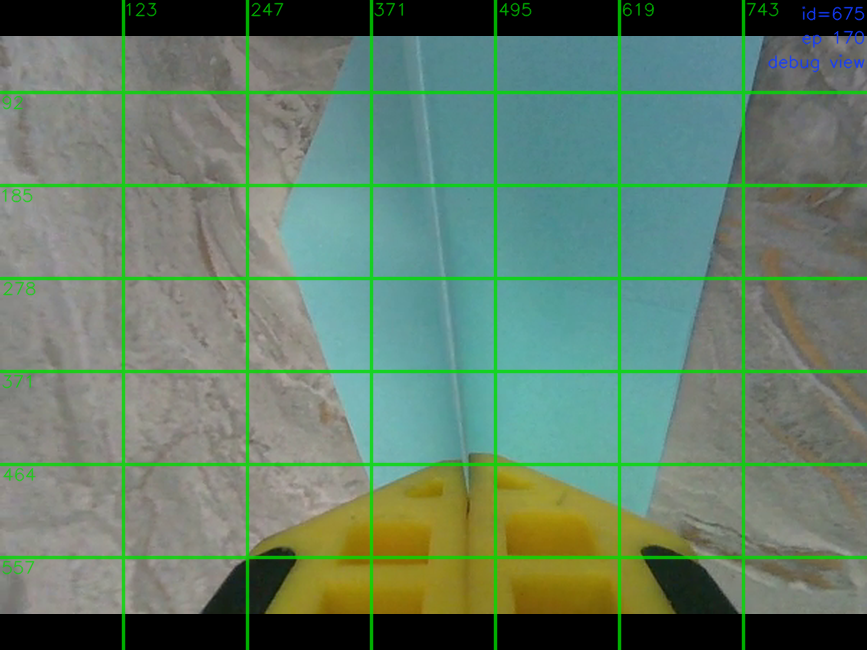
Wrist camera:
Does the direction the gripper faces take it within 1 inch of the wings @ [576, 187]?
nope
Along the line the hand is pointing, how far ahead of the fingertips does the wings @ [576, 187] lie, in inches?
1.6 inches ahead.
